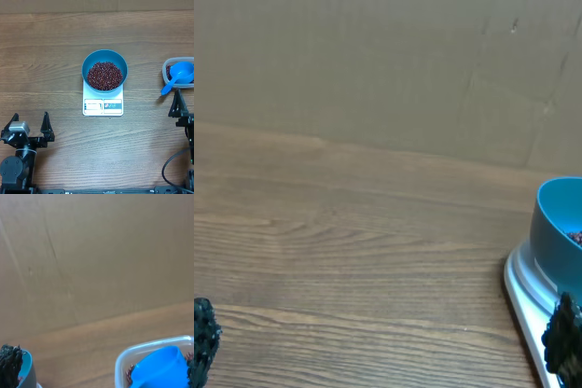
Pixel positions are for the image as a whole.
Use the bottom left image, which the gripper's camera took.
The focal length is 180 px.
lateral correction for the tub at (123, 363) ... right
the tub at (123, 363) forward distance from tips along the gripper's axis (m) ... 0.15
